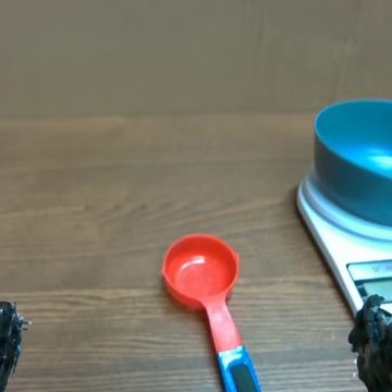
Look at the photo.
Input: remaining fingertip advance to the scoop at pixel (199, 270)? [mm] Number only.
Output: 193
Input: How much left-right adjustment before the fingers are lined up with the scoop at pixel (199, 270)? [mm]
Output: 8 to the right
